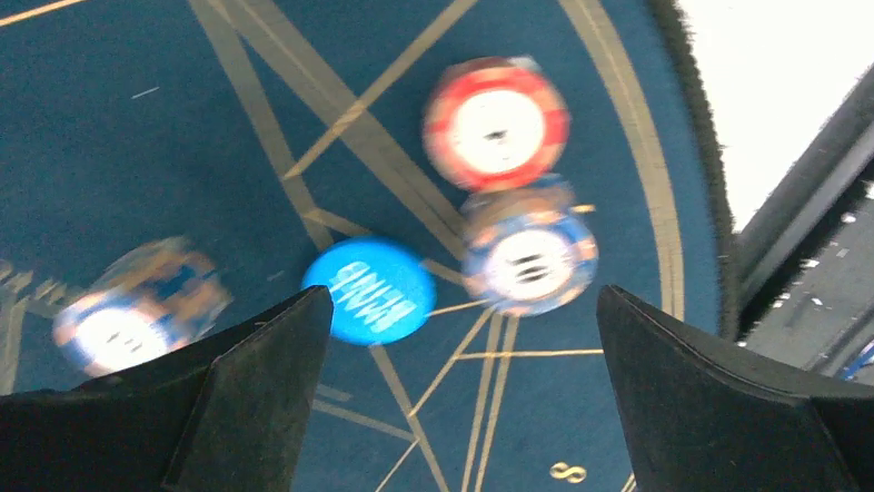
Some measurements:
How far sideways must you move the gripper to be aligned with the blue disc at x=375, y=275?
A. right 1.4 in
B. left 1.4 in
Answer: B.
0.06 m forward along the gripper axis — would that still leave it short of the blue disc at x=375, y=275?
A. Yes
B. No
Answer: B.
